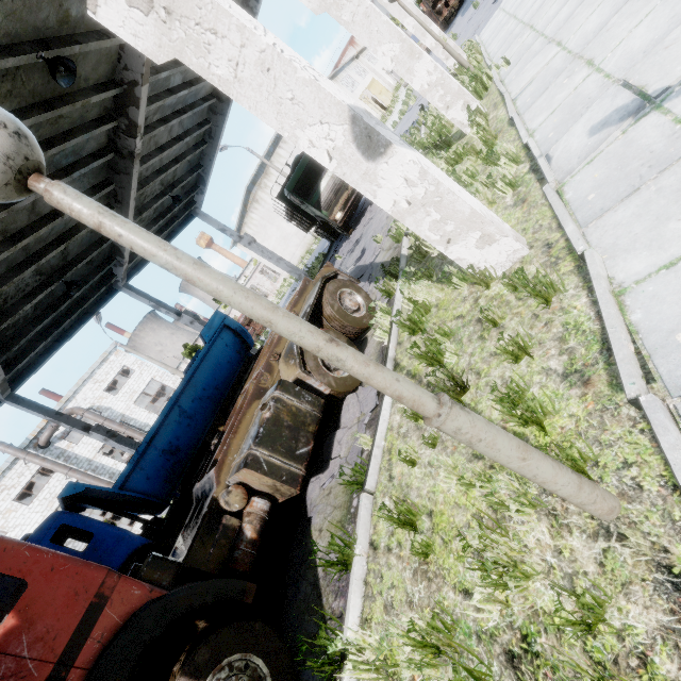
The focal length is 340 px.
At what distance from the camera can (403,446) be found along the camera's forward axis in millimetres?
4070

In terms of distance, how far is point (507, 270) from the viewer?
4.05 meters

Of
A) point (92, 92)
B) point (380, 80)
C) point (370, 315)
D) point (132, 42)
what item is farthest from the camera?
point (380, 80)

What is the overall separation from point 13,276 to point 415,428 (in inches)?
449

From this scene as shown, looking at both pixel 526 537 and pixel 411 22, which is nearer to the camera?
pixel 526 537

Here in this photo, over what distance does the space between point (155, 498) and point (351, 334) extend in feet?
19.7

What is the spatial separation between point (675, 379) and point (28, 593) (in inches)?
198

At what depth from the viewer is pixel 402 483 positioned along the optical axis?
3.74 meters

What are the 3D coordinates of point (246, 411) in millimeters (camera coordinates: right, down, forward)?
(-1495, 1123, 5406)

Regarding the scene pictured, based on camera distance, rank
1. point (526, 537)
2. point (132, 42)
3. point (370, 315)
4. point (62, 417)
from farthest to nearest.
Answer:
point (62, 417) > point (370, 315) > point (132, 42) > point (526, 537)

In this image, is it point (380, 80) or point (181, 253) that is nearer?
point (181, 253)

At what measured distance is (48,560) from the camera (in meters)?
3.00

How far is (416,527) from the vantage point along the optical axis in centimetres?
321

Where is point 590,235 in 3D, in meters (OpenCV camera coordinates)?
(2.34, -0.98, 3.20)

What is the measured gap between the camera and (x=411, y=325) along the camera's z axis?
513 cm

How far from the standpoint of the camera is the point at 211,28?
3.00 meters

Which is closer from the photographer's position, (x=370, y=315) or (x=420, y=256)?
(x=420, y=256)

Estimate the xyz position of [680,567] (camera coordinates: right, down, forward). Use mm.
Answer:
(1627, 1087, 1630)

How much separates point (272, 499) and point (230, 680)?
1921mm

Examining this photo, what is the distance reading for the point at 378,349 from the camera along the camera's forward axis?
20.7 ft

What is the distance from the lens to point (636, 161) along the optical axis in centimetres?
316

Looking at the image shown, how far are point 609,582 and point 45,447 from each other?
33.3 metres

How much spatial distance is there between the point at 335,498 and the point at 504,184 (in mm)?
5083
